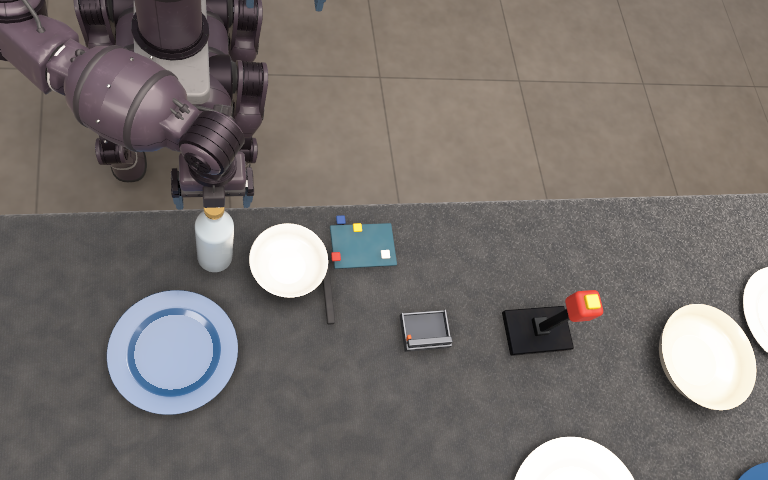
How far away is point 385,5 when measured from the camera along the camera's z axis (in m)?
2.697

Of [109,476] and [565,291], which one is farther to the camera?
[565,291]

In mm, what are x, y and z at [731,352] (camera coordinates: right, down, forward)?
(815, 264, 1530)

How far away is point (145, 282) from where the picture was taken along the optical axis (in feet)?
4.261

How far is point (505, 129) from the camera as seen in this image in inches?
102.77

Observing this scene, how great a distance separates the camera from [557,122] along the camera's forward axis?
8.807 feet

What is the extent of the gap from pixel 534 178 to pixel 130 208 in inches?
58.58

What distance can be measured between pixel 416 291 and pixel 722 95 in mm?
2256

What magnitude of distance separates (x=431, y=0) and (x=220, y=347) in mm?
1998

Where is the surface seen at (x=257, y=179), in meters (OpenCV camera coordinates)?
(-0.443, -0.212, 2.285)

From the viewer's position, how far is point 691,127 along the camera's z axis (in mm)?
2846

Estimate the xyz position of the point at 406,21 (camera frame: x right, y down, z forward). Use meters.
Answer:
(0.093, -0.901, 2.692)

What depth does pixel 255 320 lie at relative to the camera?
132.2cm

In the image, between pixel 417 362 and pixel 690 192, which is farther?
pixel 690 192

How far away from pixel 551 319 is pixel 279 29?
5.582 feet

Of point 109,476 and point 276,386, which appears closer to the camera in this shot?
point 109,476

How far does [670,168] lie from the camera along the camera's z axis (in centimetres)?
273.5

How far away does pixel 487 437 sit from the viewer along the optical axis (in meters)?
1.346

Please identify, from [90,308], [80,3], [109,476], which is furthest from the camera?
[80,3]

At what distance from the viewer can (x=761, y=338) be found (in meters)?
1.572

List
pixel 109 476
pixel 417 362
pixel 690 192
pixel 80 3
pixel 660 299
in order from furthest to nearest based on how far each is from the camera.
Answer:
pixel 690 192 > pixel 80 3 > pixel 660 299 > pixel 417 362 > pixel 109 476

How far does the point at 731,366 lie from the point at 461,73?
1579 mm

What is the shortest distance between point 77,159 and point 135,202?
0.242m
